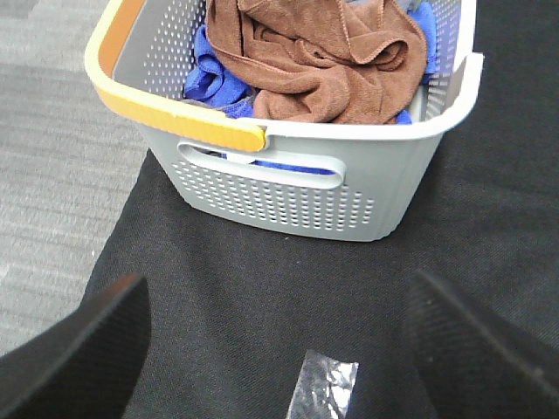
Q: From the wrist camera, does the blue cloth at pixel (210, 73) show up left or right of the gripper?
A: I'm going with left.
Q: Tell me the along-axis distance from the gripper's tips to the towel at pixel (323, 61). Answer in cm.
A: Around 32.8 centimetres to go.
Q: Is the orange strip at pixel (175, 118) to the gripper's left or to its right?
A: Going by the photo, left.
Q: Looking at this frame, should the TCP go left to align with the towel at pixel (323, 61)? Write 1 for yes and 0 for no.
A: 0
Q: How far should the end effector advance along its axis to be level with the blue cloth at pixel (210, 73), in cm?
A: Around 37.9 centimetres forward.
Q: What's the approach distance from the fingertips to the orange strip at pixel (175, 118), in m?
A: Still 0.168 metres.
